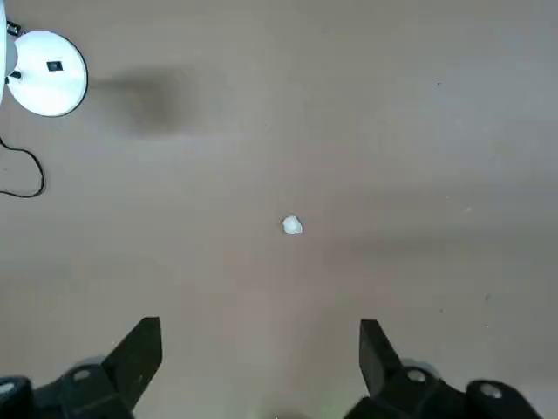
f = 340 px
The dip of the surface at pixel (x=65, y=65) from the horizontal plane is 18 deg.
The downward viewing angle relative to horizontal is 81 deg.
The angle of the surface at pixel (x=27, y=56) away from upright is 85 deg.
